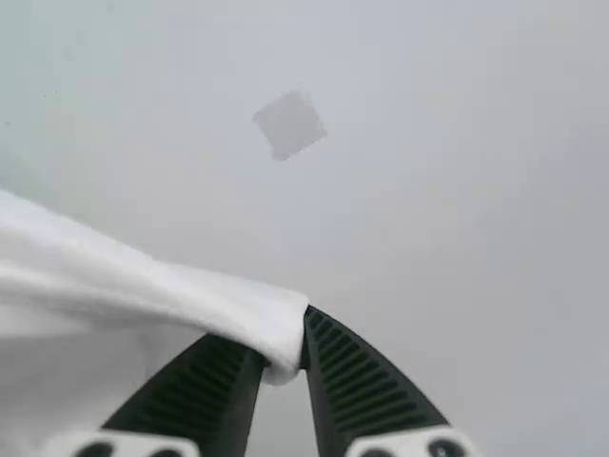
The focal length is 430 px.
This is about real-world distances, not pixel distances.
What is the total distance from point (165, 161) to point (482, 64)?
304 millimetres

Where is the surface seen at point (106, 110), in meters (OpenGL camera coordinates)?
(-0.211, 0.120, -0.438)

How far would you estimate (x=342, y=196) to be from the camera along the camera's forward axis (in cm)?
38.7

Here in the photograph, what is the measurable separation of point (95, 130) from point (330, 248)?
27.3cm

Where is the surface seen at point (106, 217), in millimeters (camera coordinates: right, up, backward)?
(-216, 12, -447)

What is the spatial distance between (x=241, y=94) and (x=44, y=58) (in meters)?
0.213

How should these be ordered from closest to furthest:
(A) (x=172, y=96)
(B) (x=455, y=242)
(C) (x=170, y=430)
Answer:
1. (C) (x=170, y=430)
2. (B) (x=455, y=242)
3. (A) (x=172, y=96)

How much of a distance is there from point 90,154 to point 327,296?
28.7cm

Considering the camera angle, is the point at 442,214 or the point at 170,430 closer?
the point at 170,430

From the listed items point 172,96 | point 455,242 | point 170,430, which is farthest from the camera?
point 172,96

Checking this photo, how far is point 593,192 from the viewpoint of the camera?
1.142 ft

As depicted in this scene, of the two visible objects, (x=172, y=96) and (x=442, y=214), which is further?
(x=172, y=96)

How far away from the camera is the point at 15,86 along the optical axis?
445 millimetres

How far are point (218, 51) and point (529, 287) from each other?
34.8 cm

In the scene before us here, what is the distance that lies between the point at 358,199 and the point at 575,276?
0.189 meters

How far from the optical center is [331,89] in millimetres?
383

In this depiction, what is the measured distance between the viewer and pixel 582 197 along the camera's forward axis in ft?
1.147

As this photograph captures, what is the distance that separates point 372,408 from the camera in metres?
0.087

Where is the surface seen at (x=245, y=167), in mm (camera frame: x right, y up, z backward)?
(-64, 59, -406)

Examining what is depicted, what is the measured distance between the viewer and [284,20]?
1.282 feet

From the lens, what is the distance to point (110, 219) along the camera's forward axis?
0.446m

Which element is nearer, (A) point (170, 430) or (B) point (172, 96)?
(A) point (170, 430)

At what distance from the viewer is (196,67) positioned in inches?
16.16
